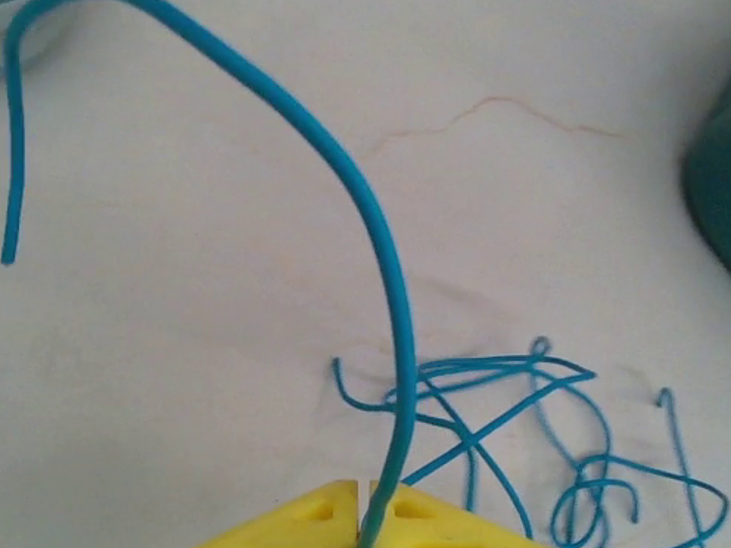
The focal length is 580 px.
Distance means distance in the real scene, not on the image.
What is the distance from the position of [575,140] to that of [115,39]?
0.17 m

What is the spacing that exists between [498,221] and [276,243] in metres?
0.08

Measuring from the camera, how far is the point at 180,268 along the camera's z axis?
15.4cm

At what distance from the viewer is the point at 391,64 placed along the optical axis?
21.0 centimetres

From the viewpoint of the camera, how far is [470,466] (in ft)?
0.57

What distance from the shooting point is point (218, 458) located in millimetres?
143

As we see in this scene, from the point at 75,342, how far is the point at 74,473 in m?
0.03

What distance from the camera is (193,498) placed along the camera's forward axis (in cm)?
13.8

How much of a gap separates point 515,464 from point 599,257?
0.300ft

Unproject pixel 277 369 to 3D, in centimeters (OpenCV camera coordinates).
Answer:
(-2.4, 2.6, 15.7)

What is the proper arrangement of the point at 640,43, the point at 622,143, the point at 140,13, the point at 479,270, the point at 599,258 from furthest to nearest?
1. the point at 640,43
2. the point at 622,143
3. the point at 599,258
4. the point at 479,270
5. the point at 140,13

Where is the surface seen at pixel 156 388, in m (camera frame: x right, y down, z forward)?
(-0.052, 0.029, 0.142)

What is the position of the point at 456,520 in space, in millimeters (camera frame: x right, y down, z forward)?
(12, 33, 75)

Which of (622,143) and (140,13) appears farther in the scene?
(622,143)

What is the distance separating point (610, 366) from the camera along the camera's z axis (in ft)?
0.69

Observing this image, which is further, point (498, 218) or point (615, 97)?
point (615, 97)

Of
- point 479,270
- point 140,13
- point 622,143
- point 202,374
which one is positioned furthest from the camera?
point 622,143

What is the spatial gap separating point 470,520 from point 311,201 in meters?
0.12

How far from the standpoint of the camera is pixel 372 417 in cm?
16.5

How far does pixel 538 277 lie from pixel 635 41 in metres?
0.15

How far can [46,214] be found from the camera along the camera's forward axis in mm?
144

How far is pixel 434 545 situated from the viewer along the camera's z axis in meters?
0.07
